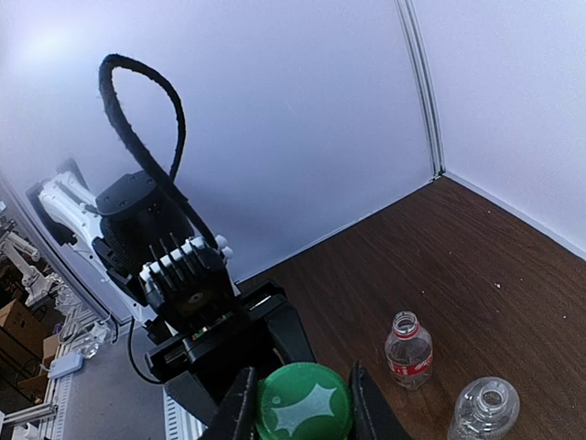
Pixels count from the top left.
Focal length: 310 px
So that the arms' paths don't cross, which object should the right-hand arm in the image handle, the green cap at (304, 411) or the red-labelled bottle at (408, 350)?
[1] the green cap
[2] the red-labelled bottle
2
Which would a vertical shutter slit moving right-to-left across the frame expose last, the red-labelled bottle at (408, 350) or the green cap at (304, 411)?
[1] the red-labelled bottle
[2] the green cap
2
